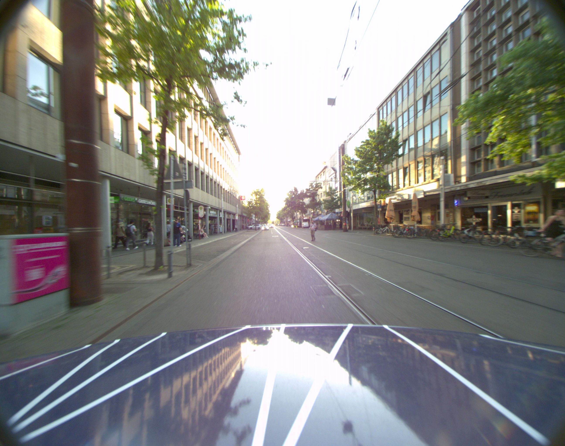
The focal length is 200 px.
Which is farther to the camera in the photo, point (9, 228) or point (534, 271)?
point (9, 228)

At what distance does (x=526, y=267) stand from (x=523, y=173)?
262 inches

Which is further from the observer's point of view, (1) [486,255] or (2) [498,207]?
(2) [498,207]

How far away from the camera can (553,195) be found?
1094cm

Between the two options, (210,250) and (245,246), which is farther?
(245,246)

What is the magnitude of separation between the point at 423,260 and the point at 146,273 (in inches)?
423

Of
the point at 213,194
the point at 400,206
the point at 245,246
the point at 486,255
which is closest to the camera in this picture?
the point at 486,255

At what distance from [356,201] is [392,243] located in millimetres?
23063

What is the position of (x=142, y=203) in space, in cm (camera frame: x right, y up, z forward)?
(-854, 130, 1201)

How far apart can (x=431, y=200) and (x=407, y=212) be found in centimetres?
351

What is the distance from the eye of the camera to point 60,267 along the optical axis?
3.46 m

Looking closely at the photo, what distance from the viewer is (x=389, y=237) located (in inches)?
729

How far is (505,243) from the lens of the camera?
913 centimetres

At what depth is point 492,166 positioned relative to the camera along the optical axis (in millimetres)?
14026

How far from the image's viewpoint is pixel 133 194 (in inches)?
551

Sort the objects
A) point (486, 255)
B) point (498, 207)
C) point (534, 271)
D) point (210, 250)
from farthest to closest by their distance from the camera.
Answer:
1. point (498, 207)
2. point (210, 250)
3. point (486, 255)
4. point (534, 271)

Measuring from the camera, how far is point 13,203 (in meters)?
8.46

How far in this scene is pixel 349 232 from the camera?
26621mm

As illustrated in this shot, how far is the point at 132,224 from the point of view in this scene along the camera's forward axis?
12127 mm

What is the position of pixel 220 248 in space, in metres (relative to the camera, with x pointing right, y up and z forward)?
(-4.40, -1.65, 13.90)

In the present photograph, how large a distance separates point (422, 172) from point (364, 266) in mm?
18415

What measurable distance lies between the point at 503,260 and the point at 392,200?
1367 centimetres

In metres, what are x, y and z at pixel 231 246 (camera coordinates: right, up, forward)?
(-4.01, -1.65, 15.17)
